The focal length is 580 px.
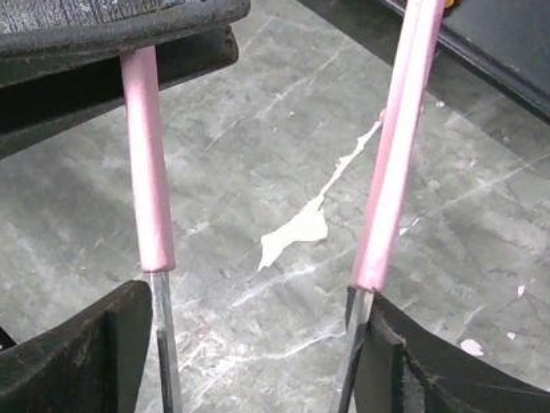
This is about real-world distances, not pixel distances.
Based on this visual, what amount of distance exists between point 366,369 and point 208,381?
0.483 feet

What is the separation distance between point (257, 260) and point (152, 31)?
14.8 cm

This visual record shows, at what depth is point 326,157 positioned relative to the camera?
24.2cm

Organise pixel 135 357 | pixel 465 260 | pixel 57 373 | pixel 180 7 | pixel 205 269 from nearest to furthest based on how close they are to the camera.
pixel 57 373, pixel 180 7, pixel 135 357, pixel 465 260, pixel 205 269

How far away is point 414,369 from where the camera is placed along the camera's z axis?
0.288 ft

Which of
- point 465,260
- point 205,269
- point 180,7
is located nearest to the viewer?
point 180,7

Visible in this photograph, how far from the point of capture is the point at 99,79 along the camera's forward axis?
0.131 metres

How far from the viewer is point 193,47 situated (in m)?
0.136

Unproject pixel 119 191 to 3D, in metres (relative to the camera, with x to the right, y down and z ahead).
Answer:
(-0.070, -0.007, 0.261)

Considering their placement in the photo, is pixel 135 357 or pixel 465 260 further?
pixel 465 260

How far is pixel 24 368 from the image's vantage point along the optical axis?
8.9cm

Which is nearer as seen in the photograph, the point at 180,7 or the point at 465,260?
the point at 180,7

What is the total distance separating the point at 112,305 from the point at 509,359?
159 mm

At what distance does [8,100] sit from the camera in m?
0.128

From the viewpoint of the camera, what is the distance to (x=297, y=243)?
0.789ft

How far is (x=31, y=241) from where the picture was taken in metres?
0.268

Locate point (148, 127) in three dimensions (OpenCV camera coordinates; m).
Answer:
(-0.025, -0.016, 0.115)

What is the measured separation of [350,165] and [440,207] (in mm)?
39

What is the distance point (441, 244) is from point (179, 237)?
4.34 inches

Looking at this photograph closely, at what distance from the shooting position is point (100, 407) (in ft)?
0.336

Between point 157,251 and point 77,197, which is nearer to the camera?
point 157,251

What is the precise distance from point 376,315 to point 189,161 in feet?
0.501

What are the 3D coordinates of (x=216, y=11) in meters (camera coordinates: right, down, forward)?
(-0.011, -0.037, 0.110)
